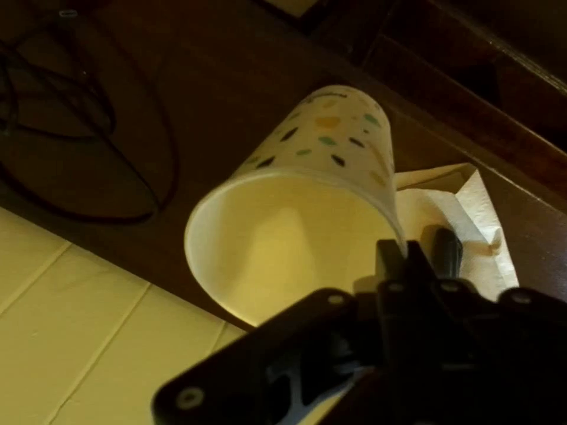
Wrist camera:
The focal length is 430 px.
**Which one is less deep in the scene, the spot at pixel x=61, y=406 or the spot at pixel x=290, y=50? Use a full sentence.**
Between the spot at pixel x=61, y=406 and the spot at pixel x=290, y=50, the one that comes first in depth is the spot at pixel x=290, y=50.

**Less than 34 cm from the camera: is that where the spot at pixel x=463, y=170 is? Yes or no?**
yes

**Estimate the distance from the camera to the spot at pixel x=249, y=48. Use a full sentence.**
The image puts the spot at pixel x=249, y=48 at a depth of 24.3 cm.

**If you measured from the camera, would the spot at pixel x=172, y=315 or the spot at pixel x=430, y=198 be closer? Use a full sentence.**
Out of the spot at pixel x=172, y=315 and the spot at pixel x=430, y=198, closest to the camera is the spot at pixel x=430, y=198.

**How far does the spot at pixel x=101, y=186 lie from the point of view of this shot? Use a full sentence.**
The spot at pixel x=101, y=186 appears at a camera distance of 35.6 cm.

